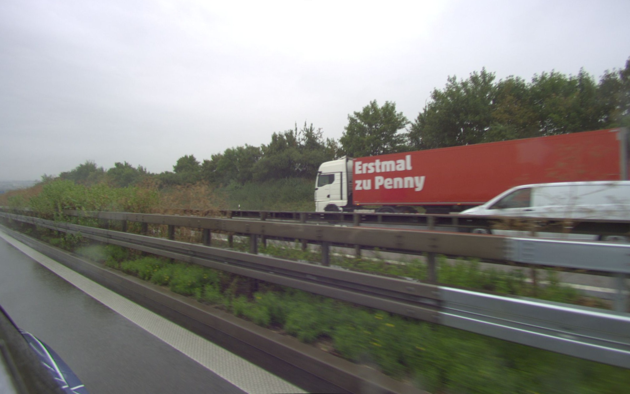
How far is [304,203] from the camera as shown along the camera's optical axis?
3596 cm

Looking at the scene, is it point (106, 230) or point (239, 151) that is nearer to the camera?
point (106, 230)

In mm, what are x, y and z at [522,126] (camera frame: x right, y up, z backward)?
(17714, 5604, -27242)

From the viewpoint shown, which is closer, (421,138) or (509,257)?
(509,257)

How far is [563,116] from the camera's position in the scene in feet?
84.2

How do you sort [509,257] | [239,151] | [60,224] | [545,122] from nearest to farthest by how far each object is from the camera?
[509,257] < [60,224] < [545,122] < [239,151]

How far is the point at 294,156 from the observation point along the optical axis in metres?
43.0

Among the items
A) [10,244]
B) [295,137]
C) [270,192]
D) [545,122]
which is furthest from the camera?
[295,137]

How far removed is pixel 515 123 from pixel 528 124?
4.75ft

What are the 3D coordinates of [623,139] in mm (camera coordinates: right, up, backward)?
(10621, 1874, -11078)

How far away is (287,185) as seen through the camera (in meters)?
39.7

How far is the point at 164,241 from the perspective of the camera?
10651mm

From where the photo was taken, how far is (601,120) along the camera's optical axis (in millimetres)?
24246

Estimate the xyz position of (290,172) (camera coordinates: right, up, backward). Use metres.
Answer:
(-2.56, 2.94, -43.18)

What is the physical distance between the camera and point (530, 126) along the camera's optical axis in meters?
25.9

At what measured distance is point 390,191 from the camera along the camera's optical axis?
16.8 metres

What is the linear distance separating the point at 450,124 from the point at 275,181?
73.8 ft

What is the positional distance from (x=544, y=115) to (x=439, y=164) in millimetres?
18207

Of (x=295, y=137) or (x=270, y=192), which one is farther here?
(x=295, y=137)

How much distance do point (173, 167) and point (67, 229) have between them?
65423 mm

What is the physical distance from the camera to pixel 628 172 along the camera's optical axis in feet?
36.1

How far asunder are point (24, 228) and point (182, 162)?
54.0 meters

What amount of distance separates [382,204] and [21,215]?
63.3 feet
